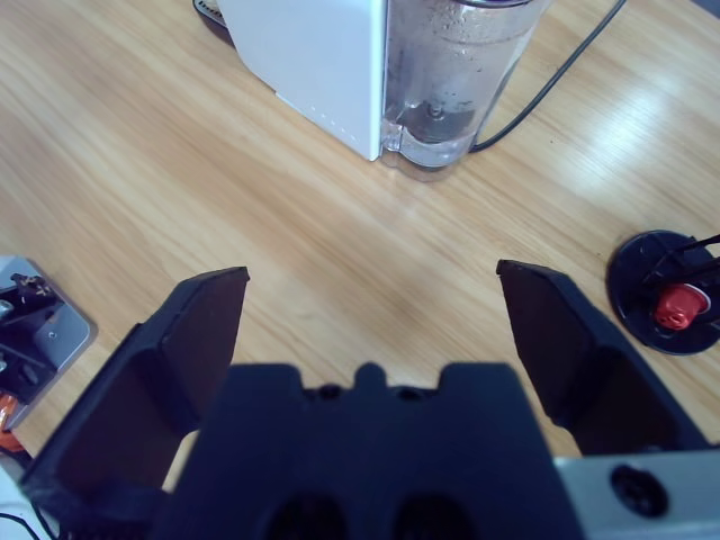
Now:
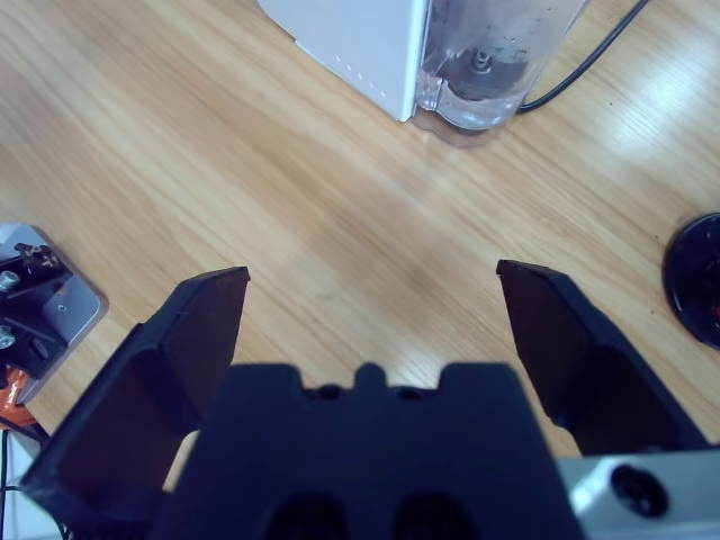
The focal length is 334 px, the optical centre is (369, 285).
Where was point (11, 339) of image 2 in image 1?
[3, 364]
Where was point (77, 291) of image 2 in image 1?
[67, 319]
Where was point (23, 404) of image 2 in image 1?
[9, 430]
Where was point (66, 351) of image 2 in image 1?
[55, 376]
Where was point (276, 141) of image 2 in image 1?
[259, 178]
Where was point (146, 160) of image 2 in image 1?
[138, 197]
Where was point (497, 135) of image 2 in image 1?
[454, 171]
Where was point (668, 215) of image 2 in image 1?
[608, 235]
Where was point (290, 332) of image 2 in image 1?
[273, 351]
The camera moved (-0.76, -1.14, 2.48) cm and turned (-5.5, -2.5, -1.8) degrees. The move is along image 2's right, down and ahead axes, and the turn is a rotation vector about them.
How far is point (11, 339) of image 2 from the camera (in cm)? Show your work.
Same point in image 1: (3, 364)
Lens distortion: too large to triangulate
Depth ≈ 23.6 cm
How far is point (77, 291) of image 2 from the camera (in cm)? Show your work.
Same point in image 1: (67, 319)
Lens distortion: small
Without the rotation = (67, 319) rotated by (5.5, 2.5, 1.8) degrees = (93, 277)
Shift in x = 93 - 77 = 16 px
Pixels from centre = 93 - 369 = -276 px
Depth = (focal length × move right - pixels from centre × move ahead) / shift = (334 × (-0.76) - (-276) × 2.48) / 16 = (-253.84 - (-684.48)) / 16 = 430.64 / 16 = 26.9 cm
